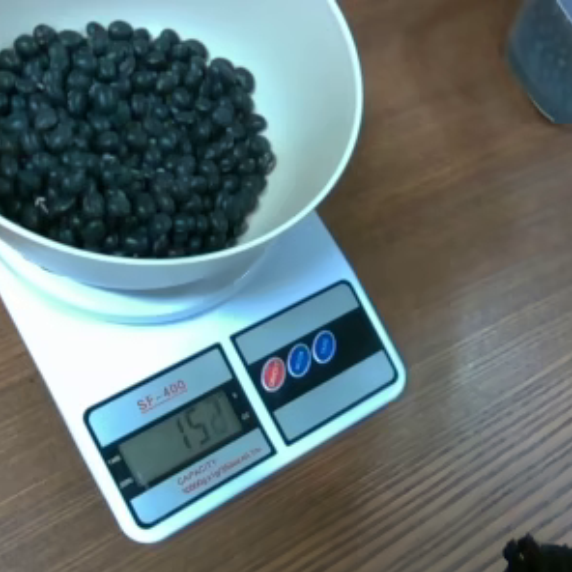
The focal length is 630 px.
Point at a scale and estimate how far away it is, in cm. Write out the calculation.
Pixel: (209, 375)
Edge pixels: (48, 383), (327, 234)
Apparent span = sqrt((327 - 48)^2 + (383 - 234)^2) = 316 px
Physical span ≈ 14.8 cm
Depth = focal length * physical span / apparent span = 630 * 14.8 / 316 = 29.5 cm
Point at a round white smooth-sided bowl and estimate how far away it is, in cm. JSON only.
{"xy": [283, 37], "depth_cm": 27.1}
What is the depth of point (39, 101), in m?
0.254
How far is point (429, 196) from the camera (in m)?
0.355
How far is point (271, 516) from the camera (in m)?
0.284
